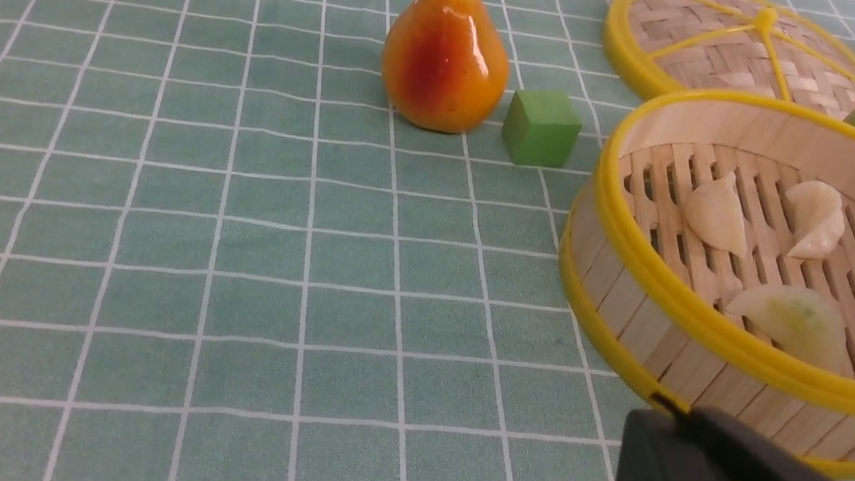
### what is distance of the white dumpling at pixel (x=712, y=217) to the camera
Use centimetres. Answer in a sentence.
Measured from the camera, the white dumpling at pixel (x=712, y=217) is 42.2 cm away.

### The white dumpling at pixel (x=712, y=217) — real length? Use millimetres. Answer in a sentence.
Tip to tip, the white dumpling at pixel (x=712, y=217) measures about 40 mm.

